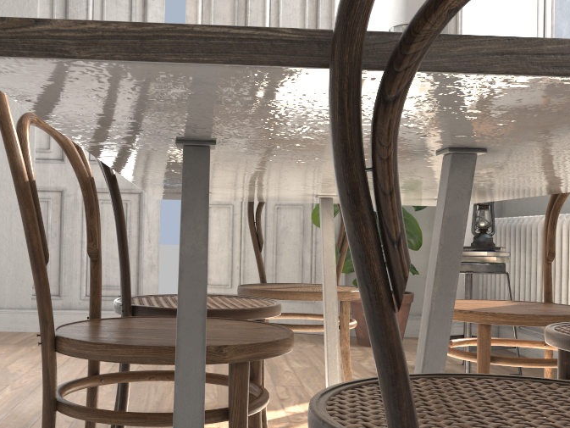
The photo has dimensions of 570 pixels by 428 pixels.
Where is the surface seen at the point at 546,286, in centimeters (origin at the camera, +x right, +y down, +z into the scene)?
(75, 21, 220)

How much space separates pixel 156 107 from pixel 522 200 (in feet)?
12.5

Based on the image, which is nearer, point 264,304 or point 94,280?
point 94,280

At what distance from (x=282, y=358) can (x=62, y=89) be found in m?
3.30

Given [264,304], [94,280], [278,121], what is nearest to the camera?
[278,121]

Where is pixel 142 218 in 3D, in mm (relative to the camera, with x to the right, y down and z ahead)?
(-899, 27, 4712)

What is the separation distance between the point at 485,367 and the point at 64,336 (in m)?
1.07

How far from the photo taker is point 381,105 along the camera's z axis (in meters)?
0.56

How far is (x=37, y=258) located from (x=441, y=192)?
644 mm

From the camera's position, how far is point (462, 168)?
106cm

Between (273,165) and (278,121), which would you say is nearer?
(278,121)

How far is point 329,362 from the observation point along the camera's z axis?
209cm

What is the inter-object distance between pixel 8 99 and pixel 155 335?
12.4 feet

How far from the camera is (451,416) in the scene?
2.52ft

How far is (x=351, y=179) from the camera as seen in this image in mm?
564

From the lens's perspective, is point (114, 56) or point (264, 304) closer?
point (114, 56)

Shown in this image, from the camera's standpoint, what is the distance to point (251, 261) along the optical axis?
4.97 metres

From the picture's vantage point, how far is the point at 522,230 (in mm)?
3825

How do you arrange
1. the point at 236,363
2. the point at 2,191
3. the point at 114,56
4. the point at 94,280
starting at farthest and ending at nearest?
the point at 2,191
the point at 94,280
the point at 236,363
the point at 114,56

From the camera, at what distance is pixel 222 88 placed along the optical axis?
2.15 feet

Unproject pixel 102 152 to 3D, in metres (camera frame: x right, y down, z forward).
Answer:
(-0.29, -0.10, 1.18)

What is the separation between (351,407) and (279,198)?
1744 millimetres

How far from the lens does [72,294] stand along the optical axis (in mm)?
4653
